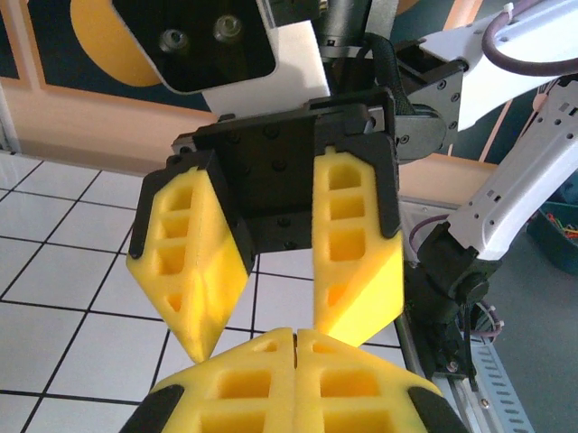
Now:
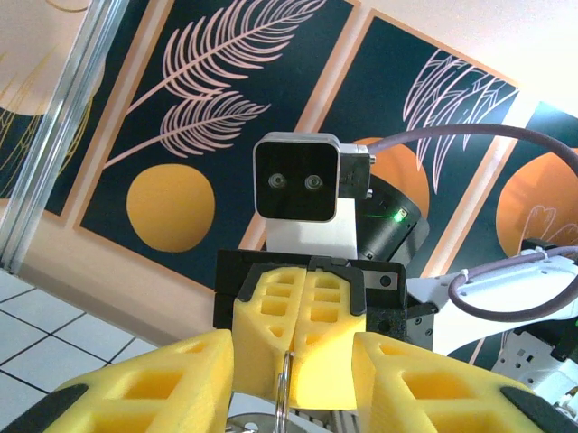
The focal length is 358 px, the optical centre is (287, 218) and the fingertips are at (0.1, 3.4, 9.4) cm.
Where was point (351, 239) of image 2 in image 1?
[317, 67]
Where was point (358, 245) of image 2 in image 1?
[321, 57]
